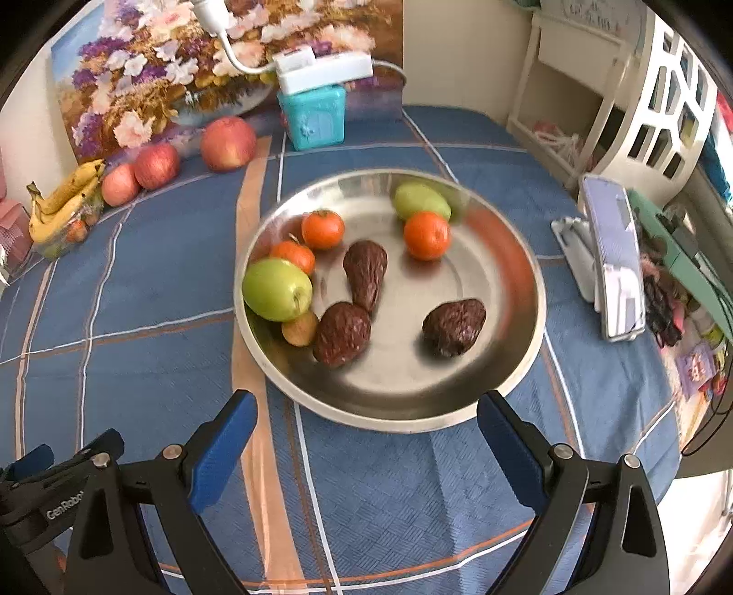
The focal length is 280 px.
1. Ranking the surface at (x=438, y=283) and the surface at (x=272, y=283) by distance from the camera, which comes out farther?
surface at (x=438, y=283)
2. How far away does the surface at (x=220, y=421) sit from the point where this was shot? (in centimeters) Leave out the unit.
8.0
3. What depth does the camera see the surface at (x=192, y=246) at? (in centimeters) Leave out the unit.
23.6
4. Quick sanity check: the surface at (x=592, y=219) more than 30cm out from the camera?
no
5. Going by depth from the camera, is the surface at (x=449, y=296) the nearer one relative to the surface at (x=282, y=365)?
no
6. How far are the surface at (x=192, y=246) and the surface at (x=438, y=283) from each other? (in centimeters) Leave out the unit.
23.5
